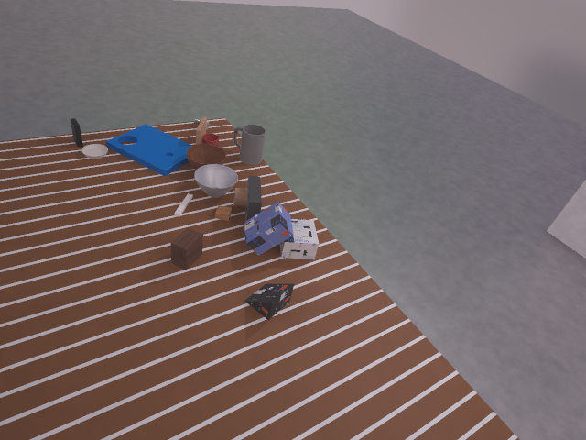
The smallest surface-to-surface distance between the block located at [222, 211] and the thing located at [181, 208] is 7.7 centimetres.
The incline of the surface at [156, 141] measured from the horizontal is 0 deg.
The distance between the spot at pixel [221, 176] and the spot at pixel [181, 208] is 15.3 centimetres.
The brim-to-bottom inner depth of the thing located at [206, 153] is 5.0 centimetres.
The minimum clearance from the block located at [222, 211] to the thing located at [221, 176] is 3.2 centimetres.
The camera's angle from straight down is 51 deg.
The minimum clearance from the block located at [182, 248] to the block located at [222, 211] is 12.1 centimetres.
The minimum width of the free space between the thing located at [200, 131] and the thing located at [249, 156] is 9.2 centimetres.
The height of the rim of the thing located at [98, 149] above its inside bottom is 1.0 centimetres.
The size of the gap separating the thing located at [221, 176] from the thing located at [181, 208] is 2.8 centimetres.
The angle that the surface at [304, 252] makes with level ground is 90 deg.
